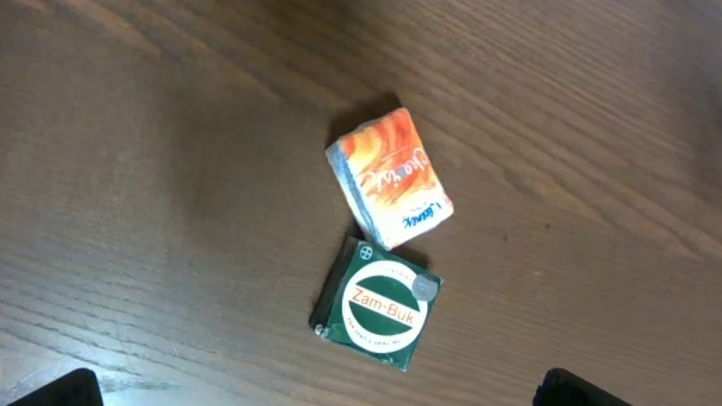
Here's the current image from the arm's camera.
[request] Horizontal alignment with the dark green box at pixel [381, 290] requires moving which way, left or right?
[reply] right
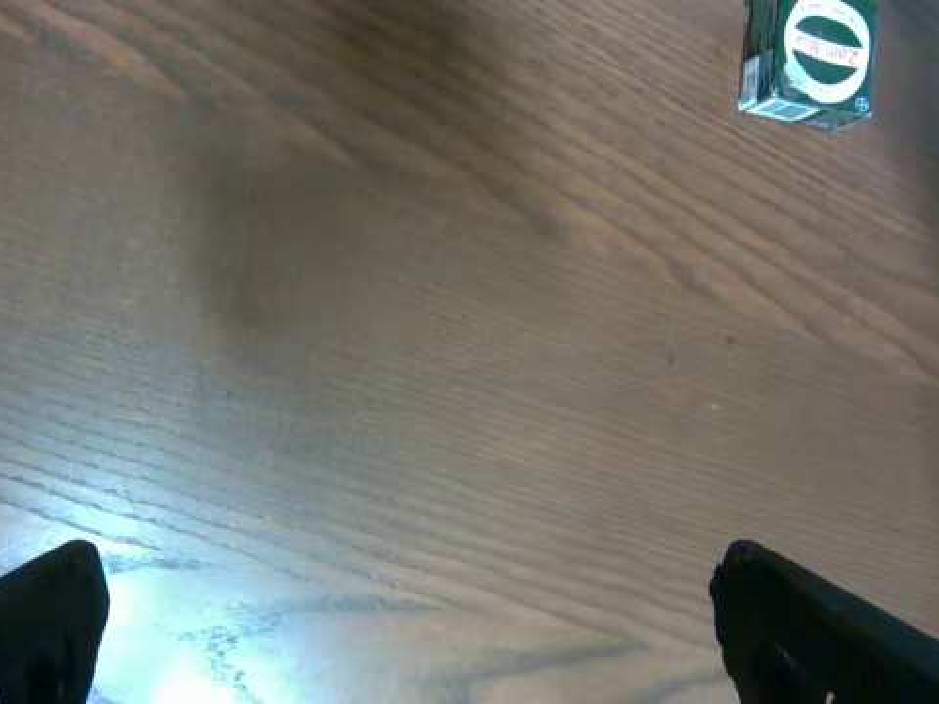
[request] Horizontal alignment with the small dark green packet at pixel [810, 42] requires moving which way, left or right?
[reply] right
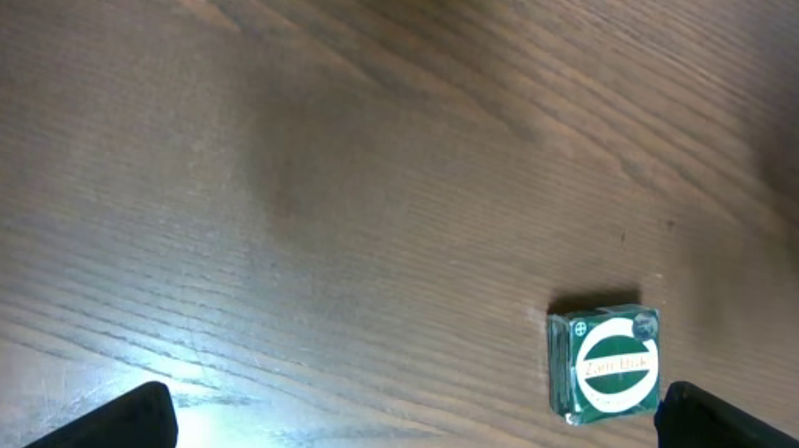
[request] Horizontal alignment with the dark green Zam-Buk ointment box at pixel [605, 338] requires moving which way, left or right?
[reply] right
